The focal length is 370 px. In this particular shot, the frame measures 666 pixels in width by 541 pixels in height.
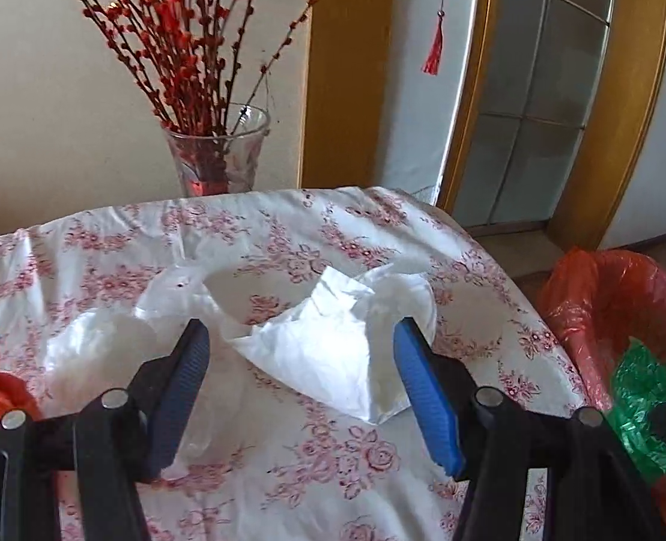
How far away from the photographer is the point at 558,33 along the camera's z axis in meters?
0.971

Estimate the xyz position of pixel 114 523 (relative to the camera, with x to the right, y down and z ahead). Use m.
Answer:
(-0.033, 0.042, 0.041)

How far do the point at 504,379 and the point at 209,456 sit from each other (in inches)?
7.18

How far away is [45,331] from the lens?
188mm

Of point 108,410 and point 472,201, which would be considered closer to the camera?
point 108,410

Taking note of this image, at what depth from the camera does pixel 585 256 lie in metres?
0.290

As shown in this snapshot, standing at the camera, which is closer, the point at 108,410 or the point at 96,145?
the point at 108,410

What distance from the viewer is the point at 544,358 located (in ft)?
0.760

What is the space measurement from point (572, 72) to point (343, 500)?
160.6 cm

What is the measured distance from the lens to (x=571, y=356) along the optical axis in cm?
23.0

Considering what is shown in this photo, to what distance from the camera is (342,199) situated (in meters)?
0.316

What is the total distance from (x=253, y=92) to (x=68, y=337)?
59.9 centimetres

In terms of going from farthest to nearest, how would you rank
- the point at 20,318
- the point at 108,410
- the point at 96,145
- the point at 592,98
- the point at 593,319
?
the point at 592,98 > the point at 96,145 > the point at 593,319 > the point at 20,318 > the point at 108,410

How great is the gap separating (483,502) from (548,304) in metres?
0.271

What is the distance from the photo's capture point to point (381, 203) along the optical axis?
0.328 m

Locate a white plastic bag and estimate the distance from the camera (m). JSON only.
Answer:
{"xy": [106, 348], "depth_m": 0.148}

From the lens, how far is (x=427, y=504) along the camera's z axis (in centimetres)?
15.4

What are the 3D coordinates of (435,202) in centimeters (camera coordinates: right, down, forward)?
(26.5, -17.1, 91.7)

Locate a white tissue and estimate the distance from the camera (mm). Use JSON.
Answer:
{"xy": [329, 355], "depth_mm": 179}
